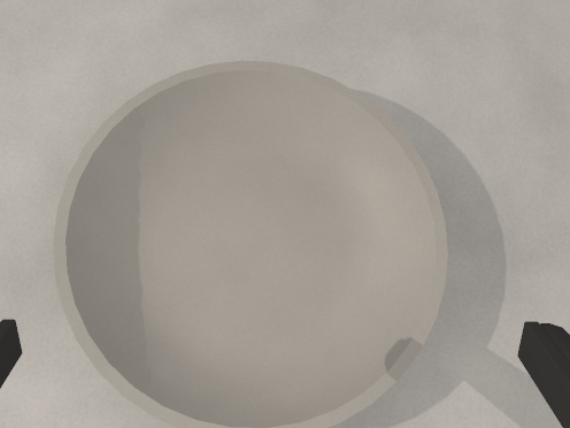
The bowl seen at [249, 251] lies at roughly 15.6cm from the camera.
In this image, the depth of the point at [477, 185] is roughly 17.3cm.
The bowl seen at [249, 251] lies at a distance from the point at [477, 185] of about 7.1cm.
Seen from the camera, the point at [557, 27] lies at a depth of 19.4cm.
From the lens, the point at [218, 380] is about 14.1cm away.
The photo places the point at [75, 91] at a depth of 17.0cm.
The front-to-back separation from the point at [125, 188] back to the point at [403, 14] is 3.7cm.
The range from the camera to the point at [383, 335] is 14.5cm.
